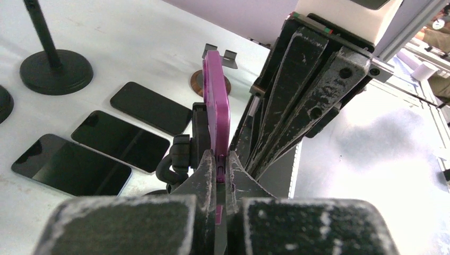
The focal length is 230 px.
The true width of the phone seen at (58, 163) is 6.9 centimetres.
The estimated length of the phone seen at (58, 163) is 14.8 centimetres.
